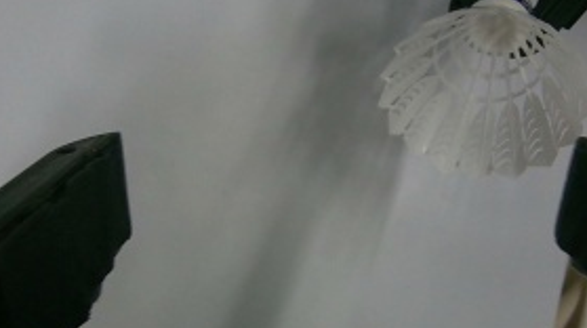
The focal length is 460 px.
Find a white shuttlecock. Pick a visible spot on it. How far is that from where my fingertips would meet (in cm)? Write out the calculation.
Where the fingertips would meet: pixel (339, 167), depth ≈ 11.4 cm
White shuttlecock: pixel (489, 99), depth ≈ 16.9 cm
Forward = object depth - fingertip depth = 16.9 - 11.4 = 5.5 cm
Right of the fingertips ≈ 6.0 cm
Down from the fingertips ≈ -2.1 cm
Total distance = sqrt(forward^2 + right^2 + down^2) = sqrt(5.5^2 + 6.0^2 + (-2.1)^2) = 8.4 cm
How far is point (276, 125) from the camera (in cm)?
22.4
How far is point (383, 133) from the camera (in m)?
0.229
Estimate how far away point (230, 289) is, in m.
0.201
